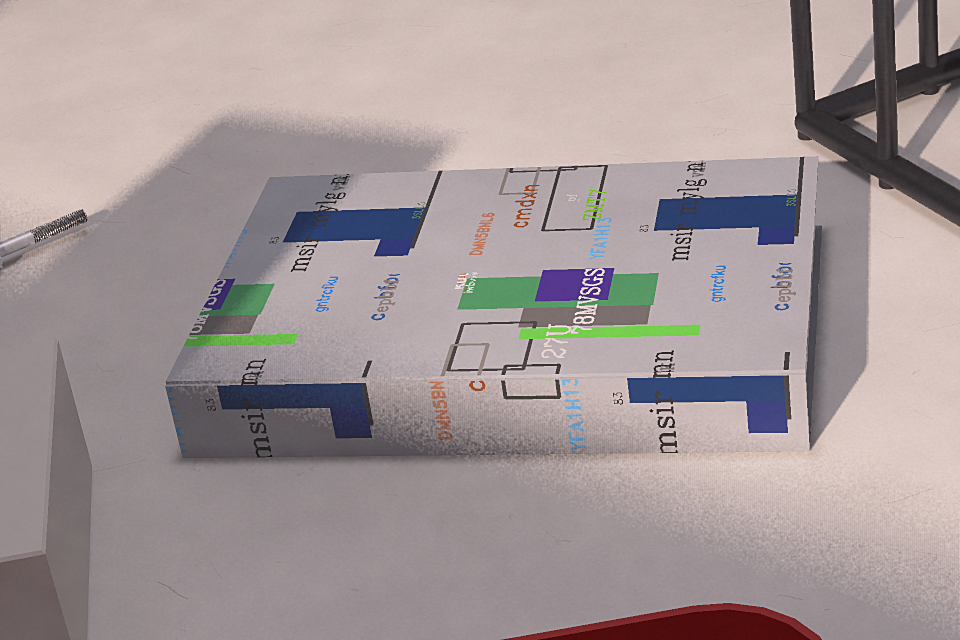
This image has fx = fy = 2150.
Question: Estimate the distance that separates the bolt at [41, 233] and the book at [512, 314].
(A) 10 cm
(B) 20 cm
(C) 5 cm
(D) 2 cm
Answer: B

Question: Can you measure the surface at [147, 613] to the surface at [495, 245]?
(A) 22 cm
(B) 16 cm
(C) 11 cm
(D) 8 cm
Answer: B

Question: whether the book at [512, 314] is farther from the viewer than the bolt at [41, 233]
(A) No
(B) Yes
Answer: A

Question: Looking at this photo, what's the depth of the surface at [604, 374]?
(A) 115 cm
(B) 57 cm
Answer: B

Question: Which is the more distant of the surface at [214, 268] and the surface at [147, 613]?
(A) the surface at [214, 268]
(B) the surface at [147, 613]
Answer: A

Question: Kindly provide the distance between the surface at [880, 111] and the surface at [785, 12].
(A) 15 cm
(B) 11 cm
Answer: A

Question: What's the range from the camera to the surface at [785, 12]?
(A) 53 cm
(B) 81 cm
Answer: B

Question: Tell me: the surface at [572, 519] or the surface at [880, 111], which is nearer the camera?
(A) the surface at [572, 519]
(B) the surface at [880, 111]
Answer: A

